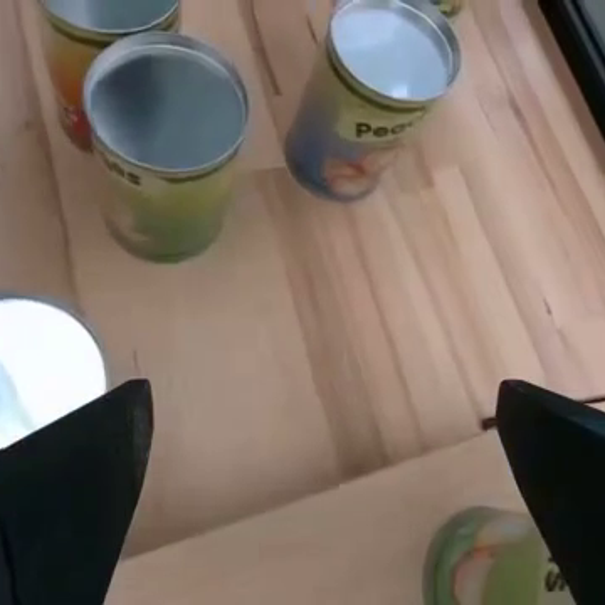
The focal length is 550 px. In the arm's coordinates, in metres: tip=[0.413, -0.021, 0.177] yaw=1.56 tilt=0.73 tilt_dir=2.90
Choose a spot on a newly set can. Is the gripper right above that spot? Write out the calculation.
Newly set can: at (163, 86)
Going straight down, the gripper lands at: (231, 463)
Gap right in the image ≈ -0.045 m
Gap up in the image ≈ 0.146 m
Image right, in the arm's axes = (cos(yaw), sin(yaw)) = (cos(1.56), sin(1.56)) = (0.011, 1.000)
Image up, in the arm's axes = (-sin(yaw), cos(yaw)) = (-1.000, 0.011)
Move = gap right × image right + gap up × image up = -0.045 × (0.011, 1.000) + 0.146 × (-1.000, 0.011) = (-0.146, -0.043) m
New position = tip + move = (0.413, -0.021) + (-0.146, -0.043) = (0.267, -0.064) m
Length of the move = √((-0.146)² + (-0.043)²) = 0.152 m
Lined up (within 0.02 m)? 0.152 ≥ 0.02, so no
